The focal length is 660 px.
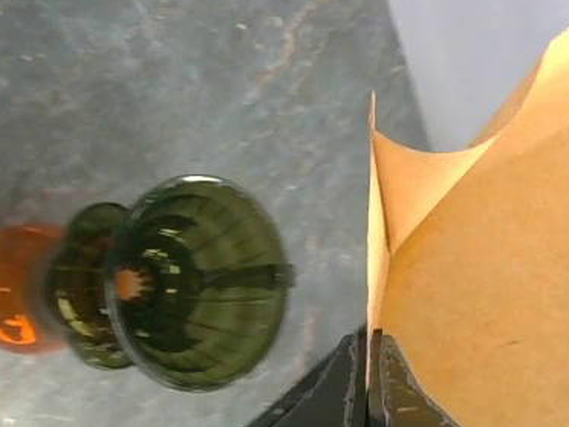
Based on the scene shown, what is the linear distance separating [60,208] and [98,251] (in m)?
0.191

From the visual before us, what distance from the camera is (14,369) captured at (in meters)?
0.470

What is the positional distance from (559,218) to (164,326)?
0.251 meters

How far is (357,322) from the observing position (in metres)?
0.704

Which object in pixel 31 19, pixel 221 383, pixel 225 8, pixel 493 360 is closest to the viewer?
pixel 493 360

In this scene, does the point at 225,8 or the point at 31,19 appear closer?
the point at 31,19

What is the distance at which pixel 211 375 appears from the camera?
0.333 m

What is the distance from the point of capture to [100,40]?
1.759 ft

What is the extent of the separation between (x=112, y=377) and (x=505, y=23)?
56.7cm

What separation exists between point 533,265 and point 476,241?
1.6 centimetres

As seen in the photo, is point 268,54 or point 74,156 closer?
point 74,156

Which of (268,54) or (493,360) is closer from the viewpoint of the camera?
(493,360)

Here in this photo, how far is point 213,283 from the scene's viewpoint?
15.08 inches

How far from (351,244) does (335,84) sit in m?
0.169

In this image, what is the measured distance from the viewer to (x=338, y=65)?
0.716 meters

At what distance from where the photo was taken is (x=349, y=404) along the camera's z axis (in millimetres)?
97

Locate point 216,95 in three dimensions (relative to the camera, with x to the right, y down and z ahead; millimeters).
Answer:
(-57, -102, 604)

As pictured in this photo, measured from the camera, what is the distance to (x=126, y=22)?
552 mm

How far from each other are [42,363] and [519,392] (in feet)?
1.323

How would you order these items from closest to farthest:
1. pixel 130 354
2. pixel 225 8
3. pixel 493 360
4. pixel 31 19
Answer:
pixel 493 360 < pixel 130 354 < pixel 31 19 < pixel 225 8

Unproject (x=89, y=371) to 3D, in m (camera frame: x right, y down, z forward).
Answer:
(-0.142, 0.117, 0.503)

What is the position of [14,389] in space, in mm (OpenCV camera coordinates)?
(-181, 120, 468)

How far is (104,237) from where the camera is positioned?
1.080 feet
